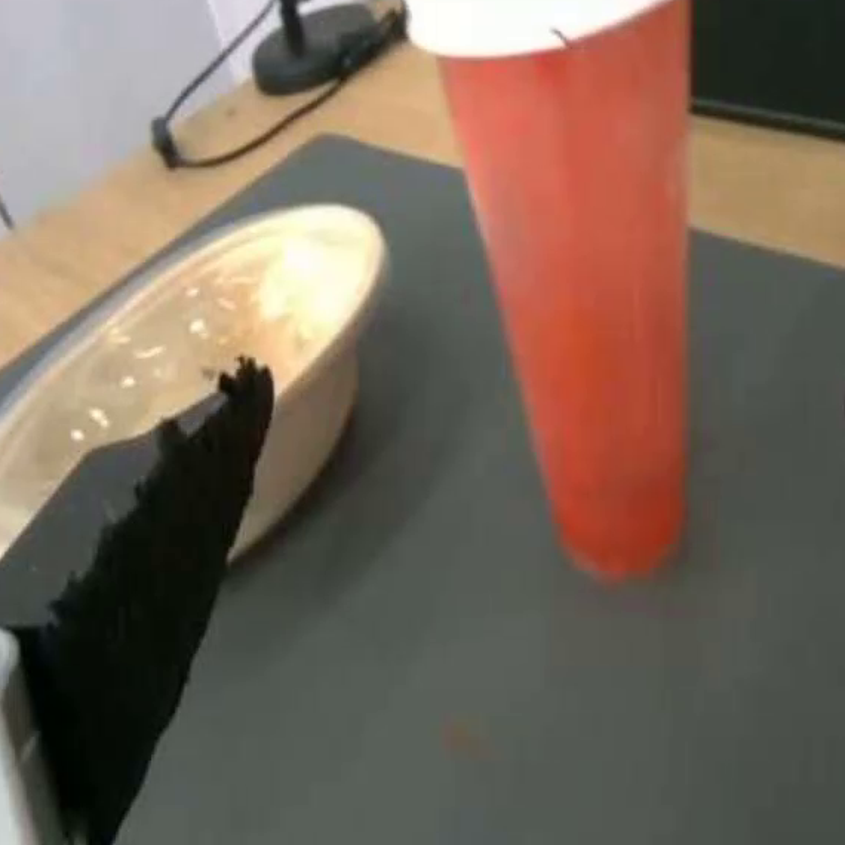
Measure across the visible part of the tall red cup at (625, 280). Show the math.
Physical span ≈ 16.2 cm
Edge pixels: (567, 42), (684, 518)
Span in pixels = √((684 − 567)² + (518 − 42)²) = 490 px
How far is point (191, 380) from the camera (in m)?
0.385
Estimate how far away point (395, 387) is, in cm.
40.4
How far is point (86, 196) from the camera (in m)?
0.694
